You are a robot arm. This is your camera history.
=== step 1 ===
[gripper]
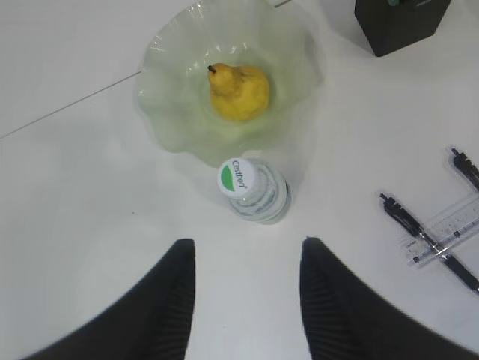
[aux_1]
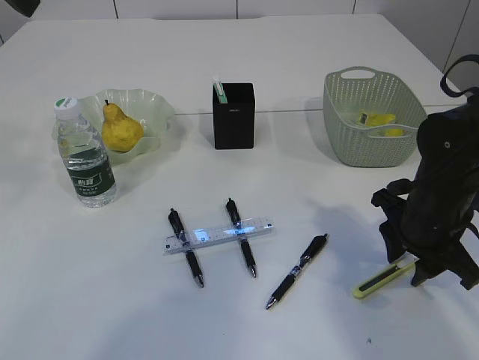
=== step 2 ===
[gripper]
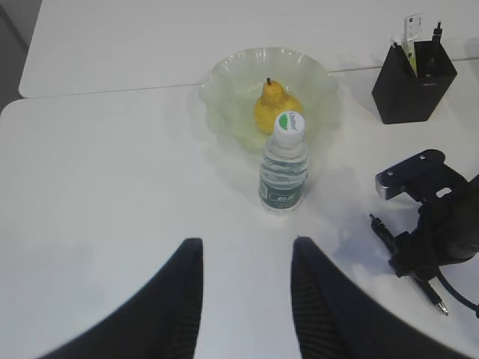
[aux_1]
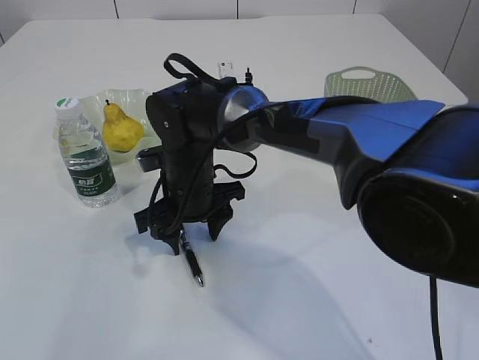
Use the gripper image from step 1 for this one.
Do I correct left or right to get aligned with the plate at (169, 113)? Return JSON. {"answer": "left"}
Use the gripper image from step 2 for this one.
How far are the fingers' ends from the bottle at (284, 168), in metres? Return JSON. {"answer_m": 0.300}
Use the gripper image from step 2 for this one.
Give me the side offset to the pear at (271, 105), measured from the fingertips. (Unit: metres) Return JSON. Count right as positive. {"right_m": 0.040}
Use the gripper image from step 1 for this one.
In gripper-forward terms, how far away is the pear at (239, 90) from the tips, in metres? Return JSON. {"answer_m": 0.320}
